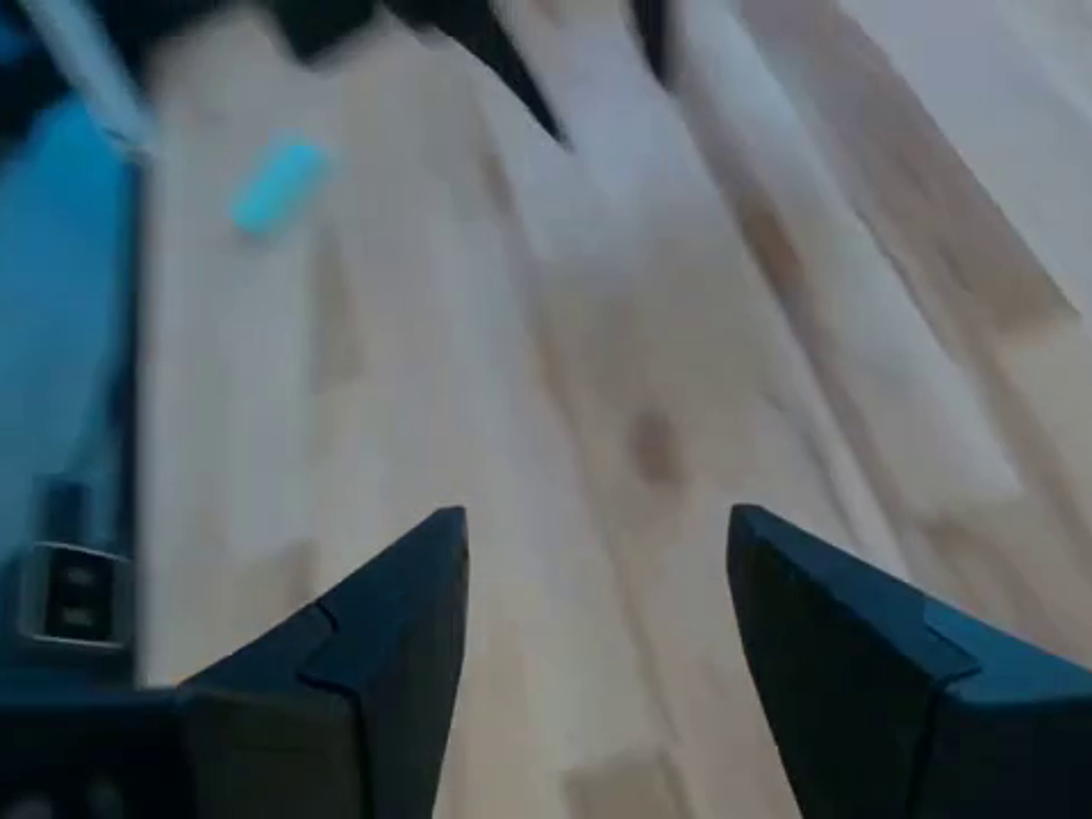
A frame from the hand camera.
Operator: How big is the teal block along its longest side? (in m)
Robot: 0.063 meters, roughly.
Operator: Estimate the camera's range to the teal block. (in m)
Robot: Approximately 0.412 meters.
